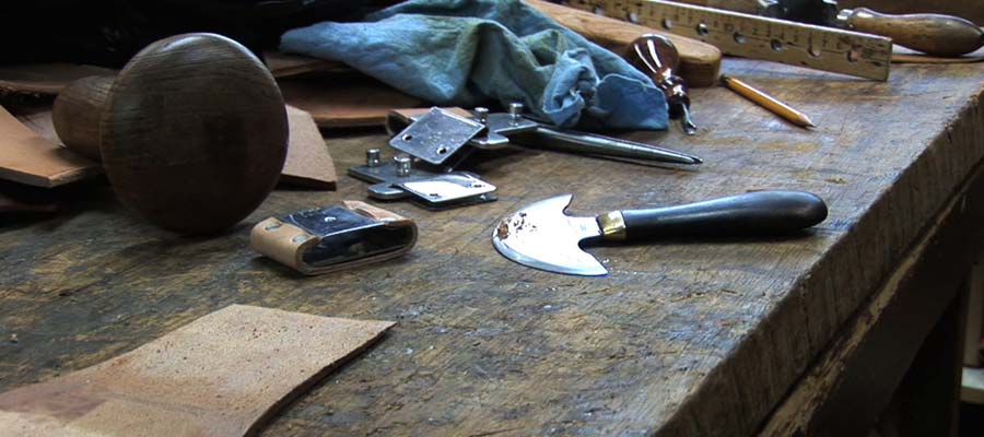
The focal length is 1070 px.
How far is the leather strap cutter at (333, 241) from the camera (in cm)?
76.3
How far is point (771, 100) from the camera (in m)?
1.286
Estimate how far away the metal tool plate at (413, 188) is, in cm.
92.8
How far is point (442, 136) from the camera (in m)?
1.029
